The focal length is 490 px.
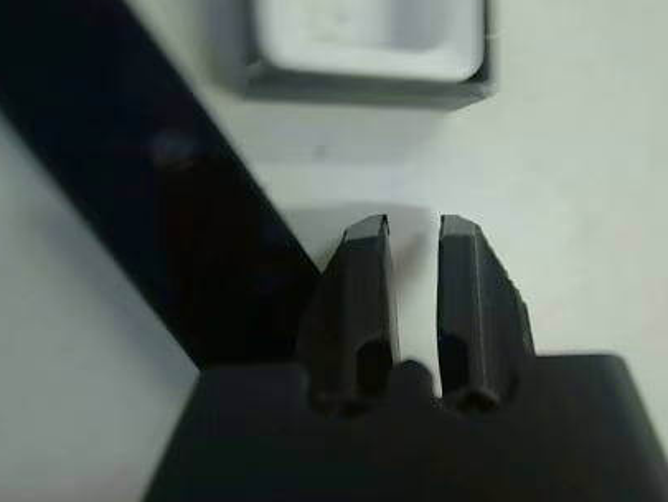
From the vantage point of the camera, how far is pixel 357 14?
0.351ft

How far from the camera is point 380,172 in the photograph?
0.115 m

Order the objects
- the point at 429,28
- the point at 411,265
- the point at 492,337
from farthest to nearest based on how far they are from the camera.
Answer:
1. the point at 411,265
2. the point at 429,28
3. the point at 492,337

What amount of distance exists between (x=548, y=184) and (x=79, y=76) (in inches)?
4.22

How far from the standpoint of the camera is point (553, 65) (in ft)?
0.401

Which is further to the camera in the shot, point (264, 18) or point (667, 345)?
point (667, 345)

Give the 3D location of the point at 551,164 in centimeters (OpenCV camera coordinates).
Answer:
(5.8, -2.4, 12.5)

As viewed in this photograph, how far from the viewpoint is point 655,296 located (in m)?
0.136

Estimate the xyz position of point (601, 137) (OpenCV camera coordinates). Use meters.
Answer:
(0.075, -0.032, 0.127)

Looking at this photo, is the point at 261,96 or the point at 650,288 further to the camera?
the point at 650,288

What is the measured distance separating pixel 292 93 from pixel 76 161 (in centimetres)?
4.1

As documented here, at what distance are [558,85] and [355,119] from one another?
0.057 m

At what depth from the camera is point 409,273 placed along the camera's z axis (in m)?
0.119

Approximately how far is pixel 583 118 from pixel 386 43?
0.196 ft

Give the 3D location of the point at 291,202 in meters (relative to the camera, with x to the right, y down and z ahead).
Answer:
(-0.009, -0.011, 0.112)

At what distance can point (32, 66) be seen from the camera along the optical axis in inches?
3.77

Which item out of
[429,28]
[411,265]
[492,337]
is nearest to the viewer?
[492,337]

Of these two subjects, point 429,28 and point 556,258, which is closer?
point 429,28

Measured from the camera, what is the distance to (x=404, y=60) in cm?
9.2

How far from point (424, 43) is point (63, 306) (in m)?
0.088

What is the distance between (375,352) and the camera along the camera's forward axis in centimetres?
7.8

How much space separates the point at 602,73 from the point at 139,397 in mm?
139

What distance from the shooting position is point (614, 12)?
124 millimetres
